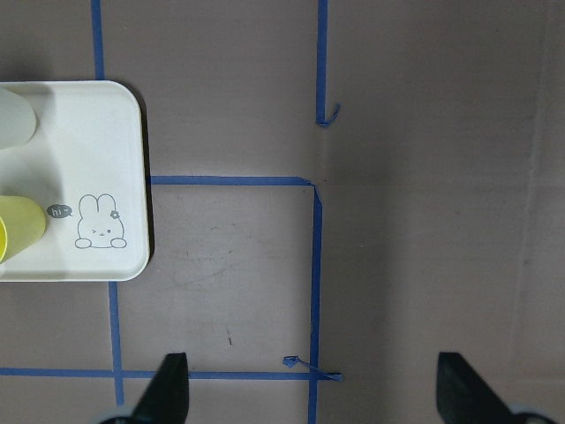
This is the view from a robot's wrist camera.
In the wrist view, how should the gripper be shifted to sit in line with the paper cup seen at (22,218) in centimeters? Number only. Use signs: + is right and down.
(-28.4, -2.3)
How much further along its pointing direction must the tool tip go to reach the level of the paper cup seen at (22,218) in centimeters? Number only.
26.1
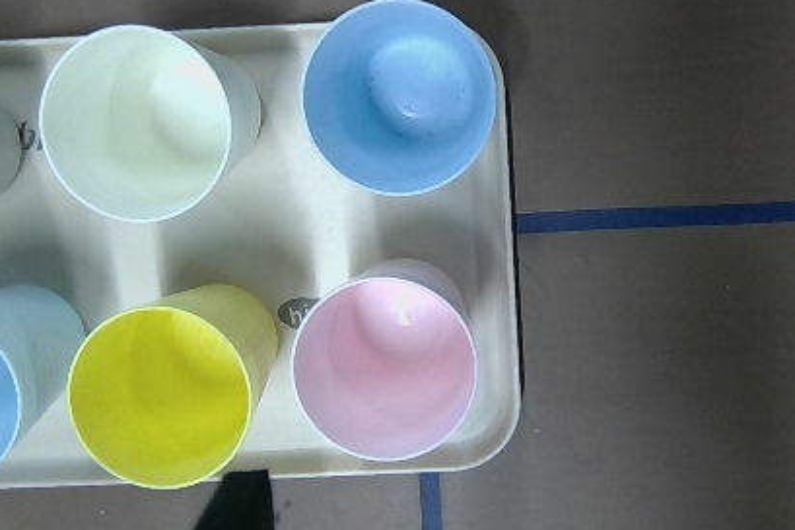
How much further along its pointing direction must the tool tip go to reach the level of the paper cup seen at (172,375) in centimeters? Number only.
25.8
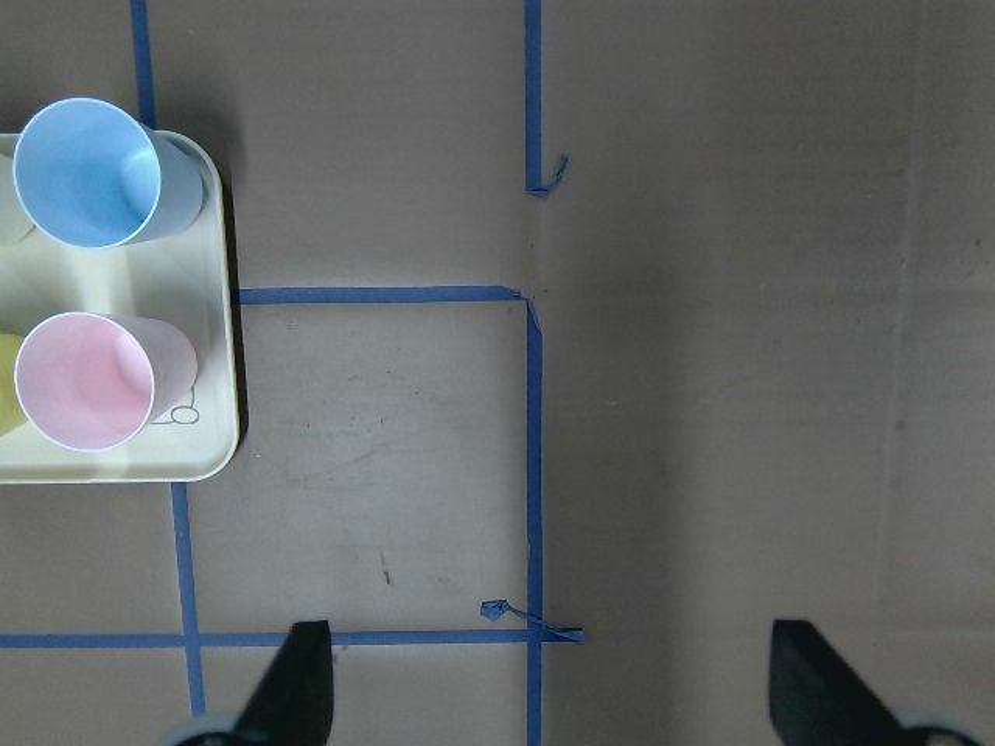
How much further along its pointing direction must the tool tip go to reach the level of the cup seen at (101,182) in centimeters? Number only.
29.2
